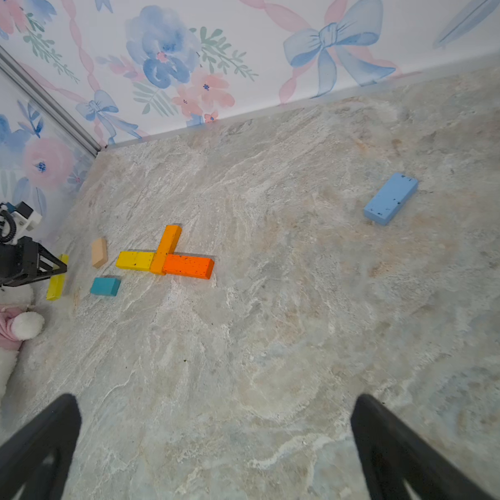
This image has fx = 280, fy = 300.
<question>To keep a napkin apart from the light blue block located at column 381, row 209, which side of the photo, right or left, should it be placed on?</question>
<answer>Left</answer>
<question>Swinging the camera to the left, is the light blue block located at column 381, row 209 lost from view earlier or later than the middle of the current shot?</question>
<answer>Earlier</answer>
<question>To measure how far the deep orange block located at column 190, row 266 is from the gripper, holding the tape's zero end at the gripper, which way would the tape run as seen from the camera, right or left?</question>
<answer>Left</answer>
